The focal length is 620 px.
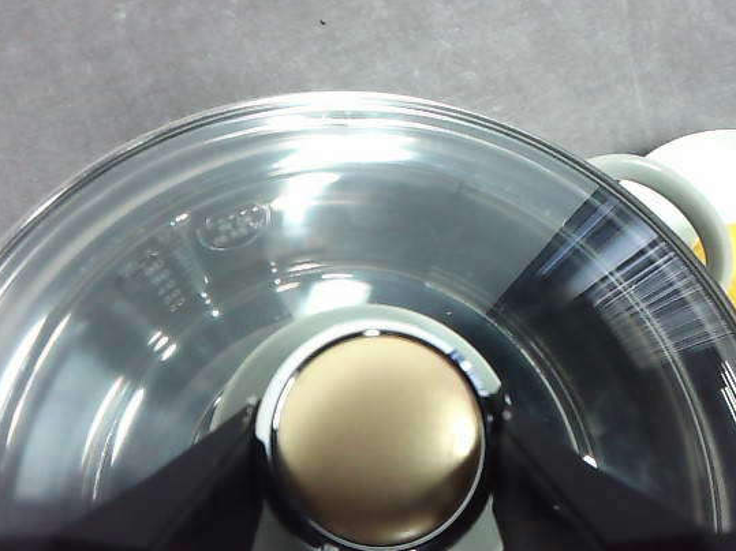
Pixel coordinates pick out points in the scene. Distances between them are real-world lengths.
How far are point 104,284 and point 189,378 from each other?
0.044 m

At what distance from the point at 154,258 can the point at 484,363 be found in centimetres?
11.7

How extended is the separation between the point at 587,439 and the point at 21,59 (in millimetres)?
383

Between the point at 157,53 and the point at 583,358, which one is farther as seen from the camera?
the point at 157,53

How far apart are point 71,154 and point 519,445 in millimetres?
336

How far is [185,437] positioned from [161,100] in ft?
0.781

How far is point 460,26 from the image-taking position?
42.2 centimetres

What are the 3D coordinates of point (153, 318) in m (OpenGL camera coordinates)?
(-0.072, -0.015, -0.209)

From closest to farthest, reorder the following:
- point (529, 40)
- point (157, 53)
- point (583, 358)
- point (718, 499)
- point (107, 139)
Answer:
point (718, 499) → point (583, 358) → point (107, 139) → point (157, 53) → point (529, 40)

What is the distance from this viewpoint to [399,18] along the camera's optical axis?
0.420 metres

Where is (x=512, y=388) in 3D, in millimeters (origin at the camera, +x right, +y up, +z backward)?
(49, -38, -208)

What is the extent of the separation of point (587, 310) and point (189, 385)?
0.449ft

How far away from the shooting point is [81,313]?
19.4 centimetres

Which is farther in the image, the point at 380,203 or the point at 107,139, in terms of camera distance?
the point at 107,139

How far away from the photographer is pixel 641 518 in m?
0.081

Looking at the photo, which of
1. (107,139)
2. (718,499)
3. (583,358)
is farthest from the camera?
(107,139)

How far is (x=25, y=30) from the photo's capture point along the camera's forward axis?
1.288 feet

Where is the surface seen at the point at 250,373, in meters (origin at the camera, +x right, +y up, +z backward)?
(-0.026, -0.022, -0.138)

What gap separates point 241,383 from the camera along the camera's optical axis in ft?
0.450

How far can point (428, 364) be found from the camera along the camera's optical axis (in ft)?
0.362

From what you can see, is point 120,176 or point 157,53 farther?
point 157,53

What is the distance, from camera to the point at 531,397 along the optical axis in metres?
0.207

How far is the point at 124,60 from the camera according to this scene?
38.8 cm
